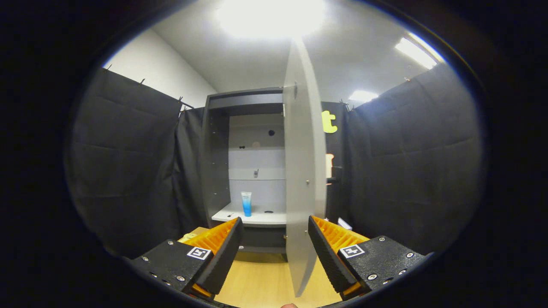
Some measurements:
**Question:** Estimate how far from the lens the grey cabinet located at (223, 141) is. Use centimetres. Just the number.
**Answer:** 73.6

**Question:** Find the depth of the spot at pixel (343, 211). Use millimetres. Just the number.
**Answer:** 1131

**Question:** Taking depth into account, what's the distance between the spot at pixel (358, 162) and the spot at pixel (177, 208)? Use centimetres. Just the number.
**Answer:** 167.8

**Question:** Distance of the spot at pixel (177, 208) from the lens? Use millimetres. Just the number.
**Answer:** 936

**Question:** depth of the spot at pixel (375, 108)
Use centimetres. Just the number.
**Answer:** 94.1

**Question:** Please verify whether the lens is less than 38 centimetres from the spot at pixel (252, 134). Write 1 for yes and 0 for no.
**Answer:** 0

